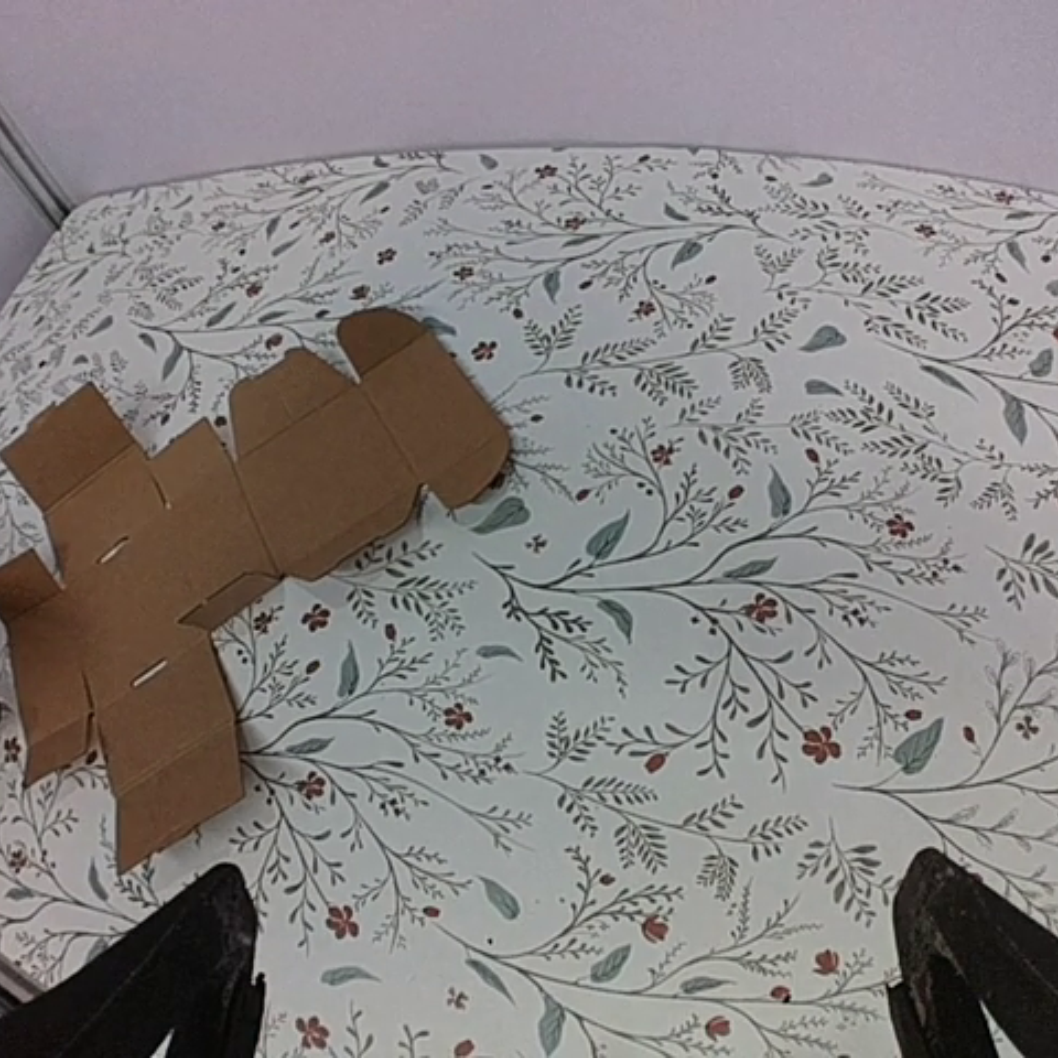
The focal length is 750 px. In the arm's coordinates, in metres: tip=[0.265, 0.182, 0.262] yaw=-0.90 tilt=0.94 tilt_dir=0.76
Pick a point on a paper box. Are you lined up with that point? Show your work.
Paper box: at (210, 554)
Going straight down, the gripper lands at: (637, 903)
Gap right in the picture ≈ -0.257 m
Gap up in the picture ≈ 0.200 m
Picture right, in the arm's axes = (cos(yaw), sin(yaw)) = (cos(-0.90), sin(-0.90)) = (0.622, -0.783)
Picture up, in the arm's axes = (-sin(yaw), cos(yaw)) = (0.783, 0.622)
Move = gap right * picture right + gap up * picture up = -0.257 * (0.622, -0.783) + 0.200 * (0.783, 0.622) = (-0.003, 0.326) m
Target = tip + move = (0.265, 0.182) + (-0.003, 0.326) = (0.262, 0.508) m
Distance to move = sqrt((-0.003)^2 + 0.326^2) = 0.326 m
Lined up (within 0.02 m)? 0.326 >= 0.02, so no
